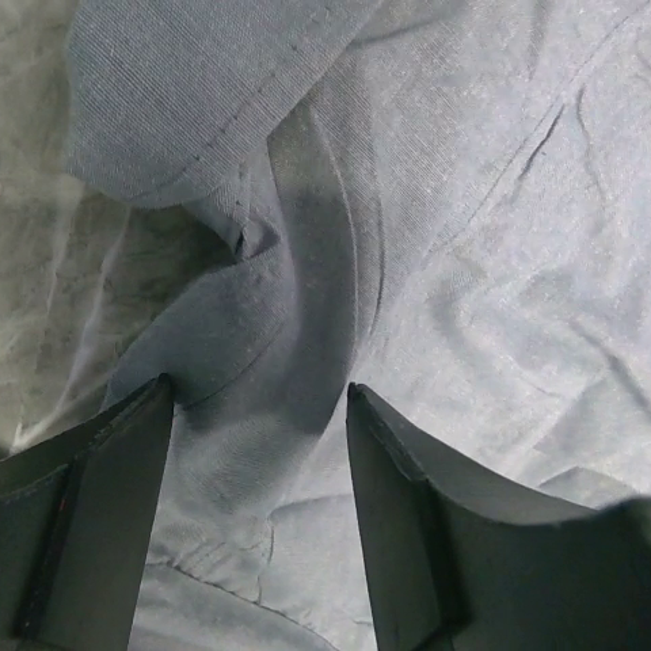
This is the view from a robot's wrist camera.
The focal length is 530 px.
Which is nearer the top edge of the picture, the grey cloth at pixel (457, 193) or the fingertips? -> The grey cloth at pixel (457, 193) is nearer the top of the picture than the fingertips.
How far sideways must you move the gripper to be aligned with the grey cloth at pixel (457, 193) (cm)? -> Just about 6.1 centimetres to the right.
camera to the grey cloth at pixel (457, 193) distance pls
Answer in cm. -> Around 16.5 centimetres.
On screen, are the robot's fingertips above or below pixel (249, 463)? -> The robot's fingertips appear above pixel (249, 463) in the image.
